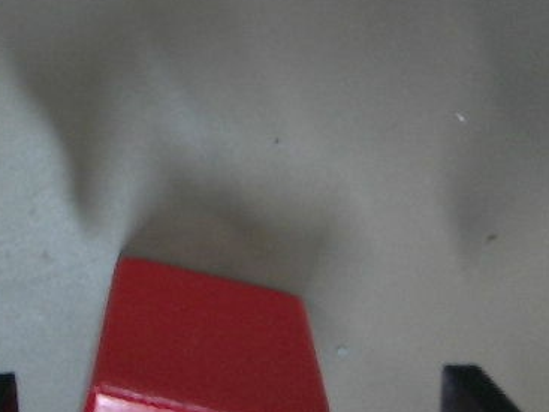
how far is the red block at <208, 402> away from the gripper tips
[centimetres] Approximately 2.2 centimetres.
